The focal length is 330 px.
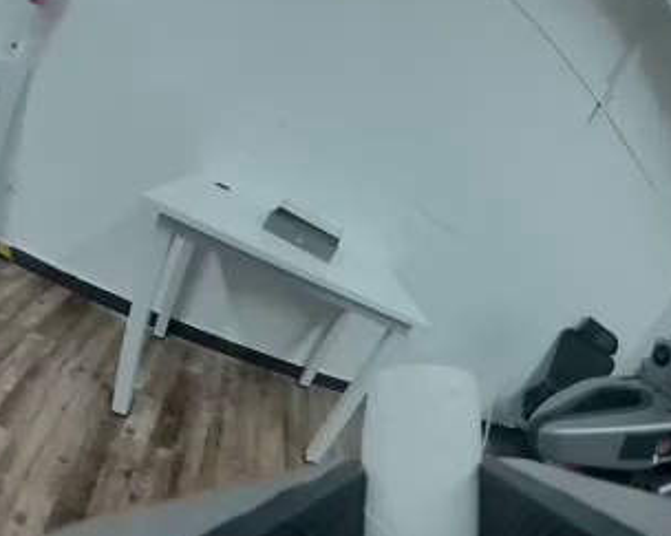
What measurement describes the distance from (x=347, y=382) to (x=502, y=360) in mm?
1019

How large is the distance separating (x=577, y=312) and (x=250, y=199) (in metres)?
2.08

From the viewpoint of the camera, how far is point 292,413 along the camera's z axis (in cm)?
148.2

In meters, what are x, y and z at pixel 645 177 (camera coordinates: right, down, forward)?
(1.931, -0.660, 1.542)

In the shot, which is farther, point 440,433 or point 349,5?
point 349,5

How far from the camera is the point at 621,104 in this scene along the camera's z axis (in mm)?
1376

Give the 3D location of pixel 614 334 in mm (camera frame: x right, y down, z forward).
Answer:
(2085, 471, 1915)

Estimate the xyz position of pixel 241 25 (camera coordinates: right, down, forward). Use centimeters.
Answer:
(-39.1, -91.6, 116.9)

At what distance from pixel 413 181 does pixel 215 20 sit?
1034 millimetres

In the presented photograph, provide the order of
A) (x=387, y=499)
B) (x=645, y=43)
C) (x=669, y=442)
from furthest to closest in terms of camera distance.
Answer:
(x=645, y=43) > (x=669, y=442) > (x=387, y=499)

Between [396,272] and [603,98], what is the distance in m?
1.51

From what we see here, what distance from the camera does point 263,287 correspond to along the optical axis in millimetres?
1555

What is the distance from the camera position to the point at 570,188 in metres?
1.53

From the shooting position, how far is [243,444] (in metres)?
1.20

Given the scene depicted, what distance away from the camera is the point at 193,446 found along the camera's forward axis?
109.0 centimetres

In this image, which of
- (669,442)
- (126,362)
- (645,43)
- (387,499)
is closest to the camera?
(387,499)

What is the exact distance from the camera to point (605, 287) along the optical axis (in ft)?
5.93

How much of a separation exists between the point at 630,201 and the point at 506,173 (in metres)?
1.02

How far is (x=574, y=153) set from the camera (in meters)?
1.46

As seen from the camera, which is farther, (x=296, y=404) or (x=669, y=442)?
(x=296, y=404)

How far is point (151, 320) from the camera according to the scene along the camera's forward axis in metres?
1.54

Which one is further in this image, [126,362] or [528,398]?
[528,398]

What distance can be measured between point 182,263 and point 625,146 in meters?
2.42
